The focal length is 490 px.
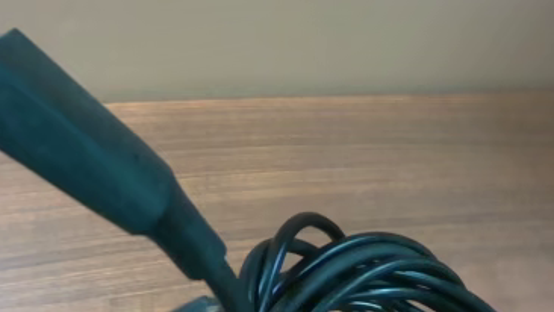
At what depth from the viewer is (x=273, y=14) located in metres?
0.608

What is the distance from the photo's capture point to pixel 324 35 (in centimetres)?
64.5

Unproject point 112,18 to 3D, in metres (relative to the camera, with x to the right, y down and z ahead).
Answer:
(-0.192, -0.159, 0.565)

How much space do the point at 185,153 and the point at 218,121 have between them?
2.83 inches

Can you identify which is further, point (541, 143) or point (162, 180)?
point (541, 143)

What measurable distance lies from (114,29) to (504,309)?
1.701 feet

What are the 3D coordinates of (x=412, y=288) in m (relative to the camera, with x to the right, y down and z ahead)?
(0.036, 0.035, 0.131)

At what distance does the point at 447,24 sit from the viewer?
67.4 cm

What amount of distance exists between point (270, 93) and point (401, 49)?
7.51 inches

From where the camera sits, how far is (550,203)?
1.965ft

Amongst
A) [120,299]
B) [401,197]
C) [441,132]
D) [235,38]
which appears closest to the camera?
[120,299]

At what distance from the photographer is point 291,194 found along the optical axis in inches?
21.75

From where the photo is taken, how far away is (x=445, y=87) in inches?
29.69

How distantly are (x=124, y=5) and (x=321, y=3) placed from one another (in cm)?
23.6

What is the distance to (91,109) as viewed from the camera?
6.0 centimetres

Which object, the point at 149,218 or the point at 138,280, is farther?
the point at 138,280

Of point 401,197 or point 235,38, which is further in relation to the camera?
point 235,38

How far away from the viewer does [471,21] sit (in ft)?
2.228

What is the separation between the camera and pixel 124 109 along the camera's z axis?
61.7 centimetres

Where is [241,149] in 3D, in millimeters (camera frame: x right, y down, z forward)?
(-44, -8, 593)

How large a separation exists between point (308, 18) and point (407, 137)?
0.201m

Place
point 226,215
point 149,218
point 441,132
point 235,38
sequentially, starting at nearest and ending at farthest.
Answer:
point 149,218 < point 226,215 < point 235,38 < point 441,132

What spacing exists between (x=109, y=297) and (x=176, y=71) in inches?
12.21
